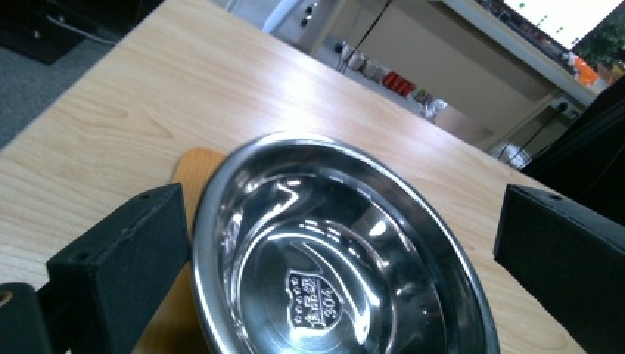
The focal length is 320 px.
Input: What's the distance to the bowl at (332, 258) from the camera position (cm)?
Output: 16.8
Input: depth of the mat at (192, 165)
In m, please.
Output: 0.175
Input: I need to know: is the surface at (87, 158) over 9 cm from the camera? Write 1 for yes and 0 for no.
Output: 1
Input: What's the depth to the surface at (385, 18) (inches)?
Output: 54.5
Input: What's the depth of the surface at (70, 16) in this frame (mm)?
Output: 1145
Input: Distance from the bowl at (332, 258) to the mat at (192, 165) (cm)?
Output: 9.1
